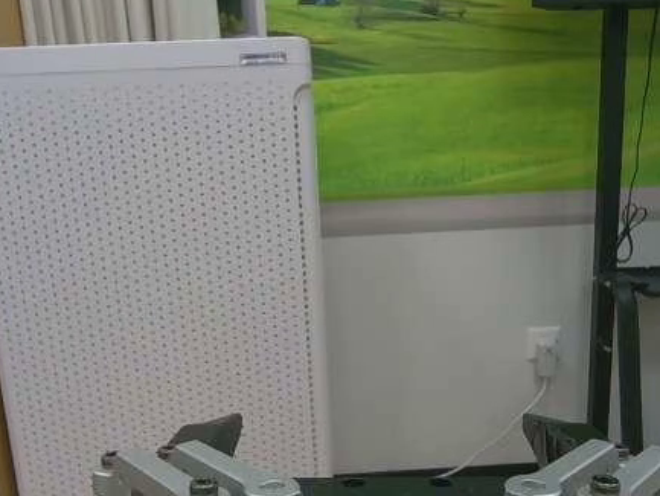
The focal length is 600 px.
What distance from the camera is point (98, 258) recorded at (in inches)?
38.65

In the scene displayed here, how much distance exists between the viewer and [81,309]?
99.4 centimetres

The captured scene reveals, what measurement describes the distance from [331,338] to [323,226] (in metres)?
0.278

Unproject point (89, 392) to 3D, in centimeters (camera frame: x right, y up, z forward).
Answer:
(-40.7, -24.6, 101.5)

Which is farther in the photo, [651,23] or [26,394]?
[651,23]

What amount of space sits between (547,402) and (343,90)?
0.937 metres

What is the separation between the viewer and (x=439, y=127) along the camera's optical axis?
56.08 inches

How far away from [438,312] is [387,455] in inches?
15.96

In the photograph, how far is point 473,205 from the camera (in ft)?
4.757

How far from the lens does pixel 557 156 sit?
143.3 centimetres

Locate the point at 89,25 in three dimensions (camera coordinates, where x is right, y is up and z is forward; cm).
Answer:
(-48.5, 44.8, 125.7)

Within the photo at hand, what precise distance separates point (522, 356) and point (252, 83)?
3.216 ft

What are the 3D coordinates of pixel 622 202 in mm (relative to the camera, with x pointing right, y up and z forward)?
(718, 112, 1451)

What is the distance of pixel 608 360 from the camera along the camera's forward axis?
1.370 meters

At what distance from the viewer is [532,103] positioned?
1416 millimetres

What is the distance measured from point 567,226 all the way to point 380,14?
67.1 cm

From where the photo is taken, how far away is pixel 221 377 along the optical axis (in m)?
1.010

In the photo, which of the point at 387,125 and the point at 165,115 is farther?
the point at 387,125

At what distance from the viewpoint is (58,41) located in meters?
1.257

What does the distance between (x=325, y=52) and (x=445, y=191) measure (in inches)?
16.72
